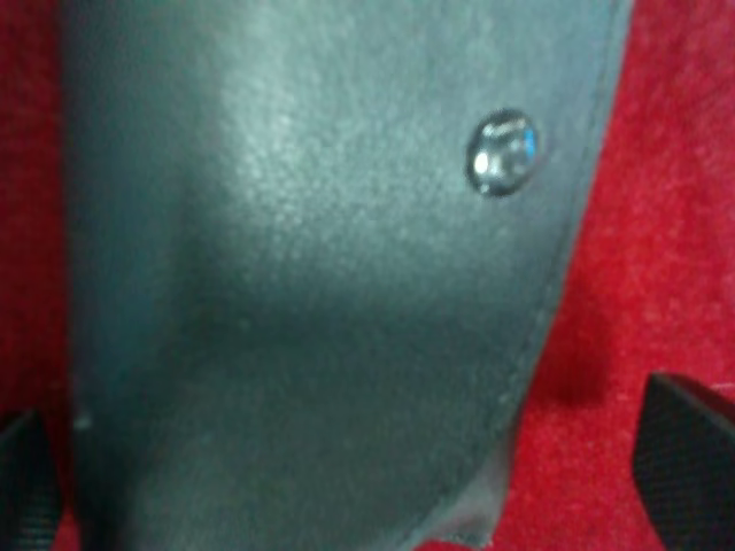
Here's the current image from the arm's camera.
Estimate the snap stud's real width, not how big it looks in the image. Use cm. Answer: 1.0 centimetres
